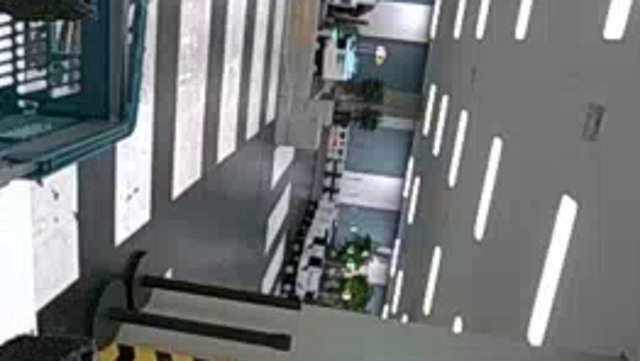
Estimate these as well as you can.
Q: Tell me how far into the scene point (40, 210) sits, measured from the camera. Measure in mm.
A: 1825 mm.
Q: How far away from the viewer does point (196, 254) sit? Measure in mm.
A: 3886 mm.
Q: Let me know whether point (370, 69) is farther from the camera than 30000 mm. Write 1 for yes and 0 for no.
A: 0
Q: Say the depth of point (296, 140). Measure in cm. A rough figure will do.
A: 677 cm.
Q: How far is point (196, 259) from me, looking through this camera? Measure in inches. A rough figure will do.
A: 154 in.
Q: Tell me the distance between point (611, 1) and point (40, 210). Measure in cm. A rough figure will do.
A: 390 cm.
